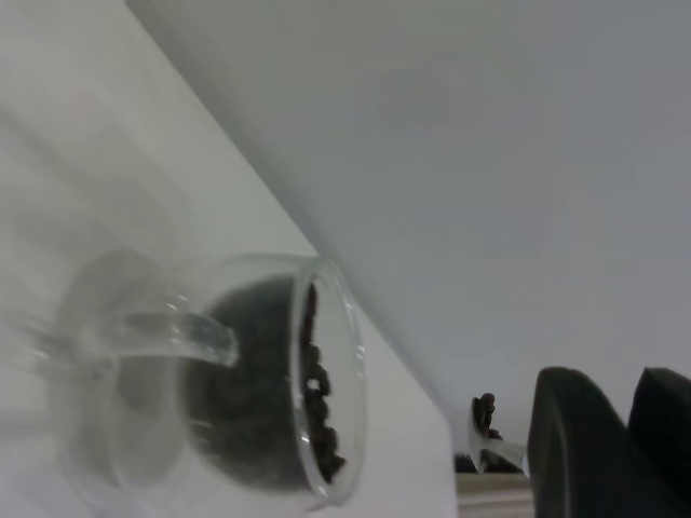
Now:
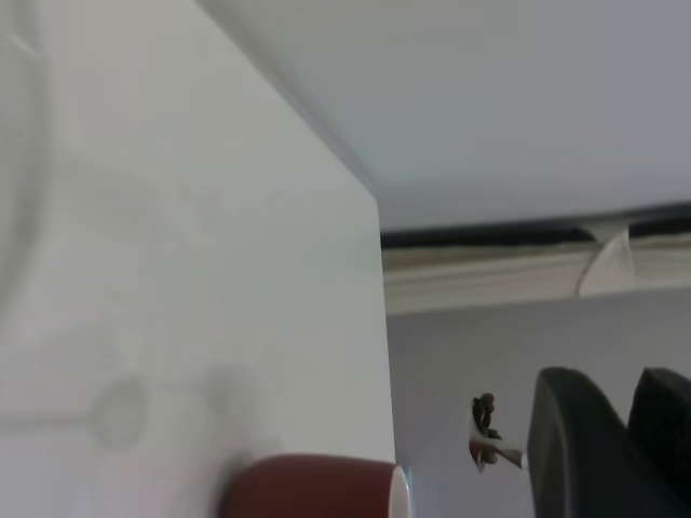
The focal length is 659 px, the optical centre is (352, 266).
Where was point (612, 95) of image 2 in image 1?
[646, 352]
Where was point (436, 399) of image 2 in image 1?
out of view
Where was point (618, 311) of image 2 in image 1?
out of view
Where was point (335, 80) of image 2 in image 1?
[428, 338]
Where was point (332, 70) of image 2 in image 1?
[427, 332]
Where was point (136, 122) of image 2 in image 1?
hidden
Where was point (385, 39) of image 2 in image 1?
[468, 314]
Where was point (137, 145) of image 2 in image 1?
hidden
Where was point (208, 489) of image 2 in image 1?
out of view
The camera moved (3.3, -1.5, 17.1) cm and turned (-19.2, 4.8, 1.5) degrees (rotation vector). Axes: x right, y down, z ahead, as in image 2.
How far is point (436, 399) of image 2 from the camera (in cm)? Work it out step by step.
In image 1: out of view, so can't triangulate
Depth ~ 149.5 cm
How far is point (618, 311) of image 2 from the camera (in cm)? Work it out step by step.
In image 1: out of view, so can't triangulate
Depth ~ 136.9 cm
